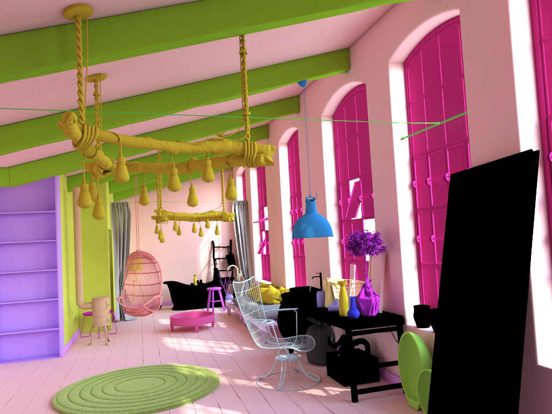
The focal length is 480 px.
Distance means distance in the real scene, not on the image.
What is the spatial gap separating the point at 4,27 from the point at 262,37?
95.4 inches

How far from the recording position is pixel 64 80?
436 centimetres

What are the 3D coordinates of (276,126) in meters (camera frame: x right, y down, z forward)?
(0.02, -1.71, 9.52)

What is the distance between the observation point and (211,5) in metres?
3.65

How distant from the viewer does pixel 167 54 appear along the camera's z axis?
4510 mm

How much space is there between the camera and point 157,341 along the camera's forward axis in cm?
849

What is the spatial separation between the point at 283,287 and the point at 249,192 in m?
3.39

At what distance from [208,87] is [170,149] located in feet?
7.88

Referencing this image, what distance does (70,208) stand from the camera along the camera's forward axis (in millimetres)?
9207

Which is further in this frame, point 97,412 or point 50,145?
point 50,145

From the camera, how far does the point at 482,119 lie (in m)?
3.88

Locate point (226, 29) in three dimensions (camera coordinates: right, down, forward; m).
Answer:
(-0.38, -1.41, 3.67)

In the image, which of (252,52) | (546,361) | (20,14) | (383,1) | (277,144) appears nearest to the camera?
(20,14)

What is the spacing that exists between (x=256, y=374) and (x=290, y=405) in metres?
1.24

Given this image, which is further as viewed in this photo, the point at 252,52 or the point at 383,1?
the point at 252,52

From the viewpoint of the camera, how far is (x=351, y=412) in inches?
181

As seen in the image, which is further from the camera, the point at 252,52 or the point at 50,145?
the point at 50,145

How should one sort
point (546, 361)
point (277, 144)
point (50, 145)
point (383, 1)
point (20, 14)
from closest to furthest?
point (20, 14), point (546, 361), point (383, 1), point (50, 145), point (277, 144)

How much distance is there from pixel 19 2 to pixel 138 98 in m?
2.51

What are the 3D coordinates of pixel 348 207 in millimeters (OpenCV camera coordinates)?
(1035, -67, 6824)

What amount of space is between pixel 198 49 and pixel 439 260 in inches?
125

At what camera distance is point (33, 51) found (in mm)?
3284

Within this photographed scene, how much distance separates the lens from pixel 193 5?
3.61m
